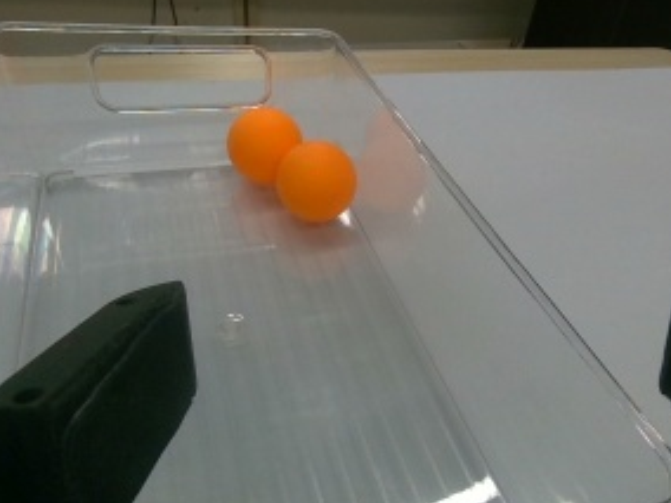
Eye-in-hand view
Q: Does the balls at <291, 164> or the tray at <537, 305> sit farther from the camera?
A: balls
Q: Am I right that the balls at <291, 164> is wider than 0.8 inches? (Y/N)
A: Y
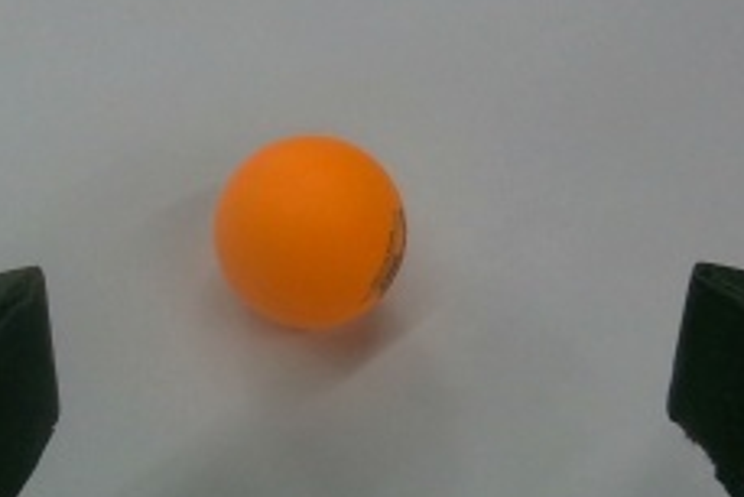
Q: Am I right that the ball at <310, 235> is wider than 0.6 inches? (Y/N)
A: Y
